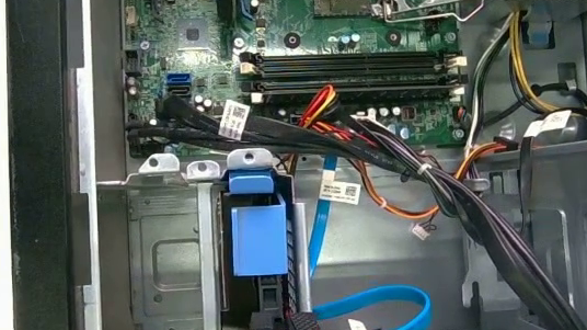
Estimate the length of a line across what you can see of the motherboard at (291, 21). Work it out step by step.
True size ≈ 24.0 cm
Opposite edges: (124, 21), (457, 21)
Size in pixels = 457 − 124 = 333 px
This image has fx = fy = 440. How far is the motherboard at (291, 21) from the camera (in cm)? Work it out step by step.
Depth = focal length × true size / size in pixels = 440 × 24.0 / 333 = 31.7 cm
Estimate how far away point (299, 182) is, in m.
0.318
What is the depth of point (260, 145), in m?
0.242
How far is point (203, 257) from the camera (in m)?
0.166
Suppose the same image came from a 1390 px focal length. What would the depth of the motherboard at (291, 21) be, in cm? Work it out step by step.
Depth = focal length × true size / size in pixels = 1390 × 24.0 / 333 = 100.2 cm
